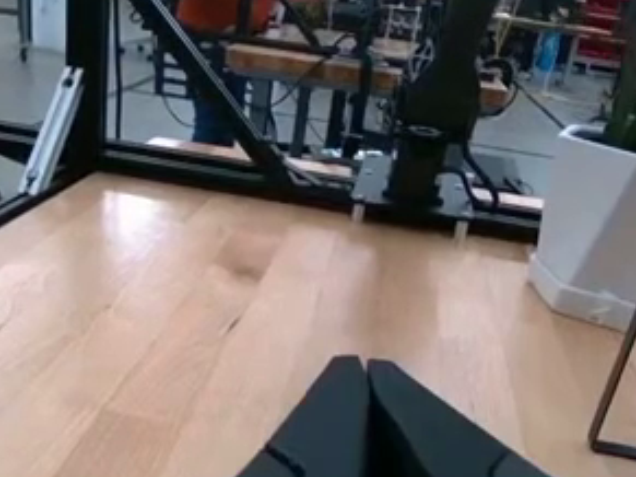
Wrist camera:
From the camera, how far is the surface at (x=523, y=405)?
44.5 cm
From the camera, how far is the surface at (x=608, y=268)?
55.9 cm
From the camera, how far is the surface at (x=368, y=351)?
48.4 cm
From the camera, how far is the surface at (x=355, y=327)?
51.7 cm
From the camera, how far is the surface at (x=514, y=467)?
7.1 cm
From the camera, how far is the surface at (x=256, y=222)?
69.6 cm
